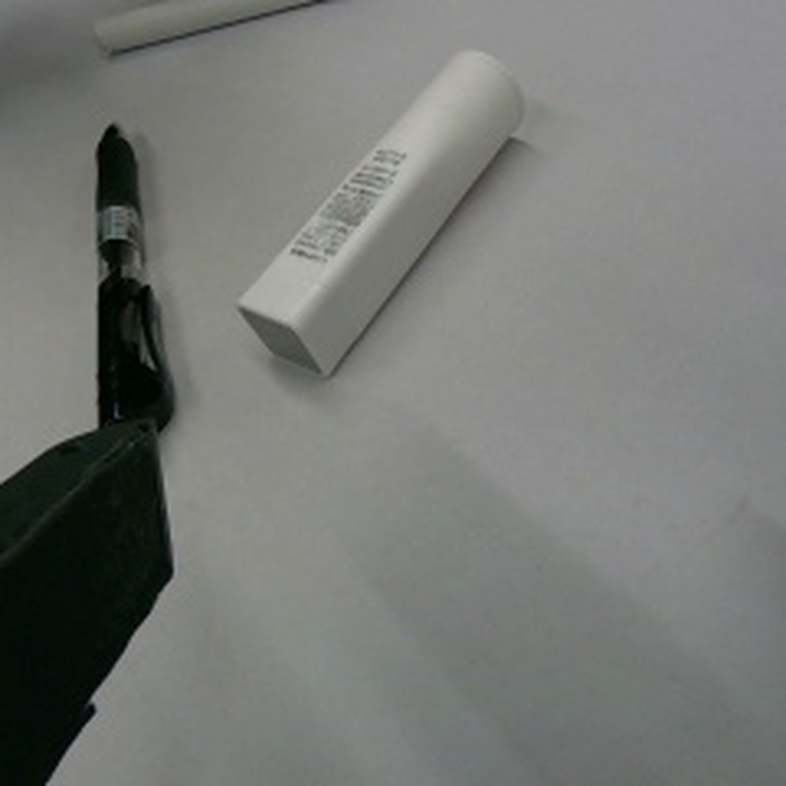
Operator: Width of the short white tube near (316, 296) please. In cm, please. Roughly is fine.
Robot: approximately 2 centimeters
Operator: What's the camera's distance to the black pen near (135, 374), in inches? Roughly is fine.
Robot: approximately 6 inches
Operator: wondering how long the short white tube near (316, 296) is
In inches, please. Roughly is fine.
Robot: approximately 4 inches
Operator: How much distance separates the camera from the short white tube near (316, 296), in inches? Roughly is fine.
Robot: approximately 6 inches
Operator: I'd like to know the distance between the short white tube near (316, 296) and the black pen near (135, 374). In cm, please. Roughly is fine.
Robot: approximately 5 centimeters
